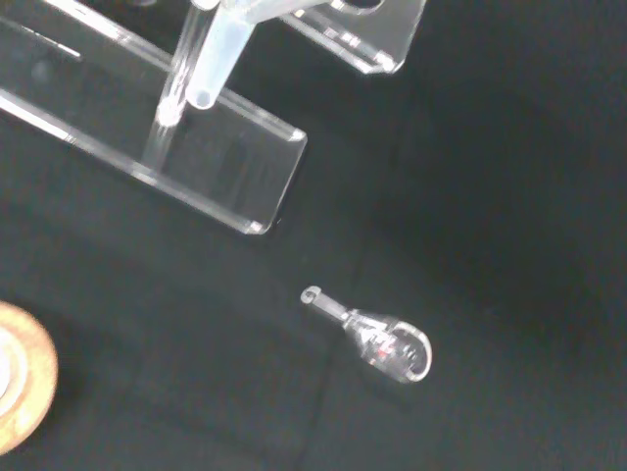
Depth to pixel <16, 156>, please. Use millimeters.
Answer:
about 383 millimetres
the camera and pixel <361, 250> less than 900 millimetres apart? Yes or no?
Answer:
yes
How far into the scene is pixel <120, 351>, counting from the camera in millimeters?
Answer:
about 366 millimetres
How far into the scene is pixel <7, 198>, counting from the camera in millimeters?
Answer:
about 372 millimetres
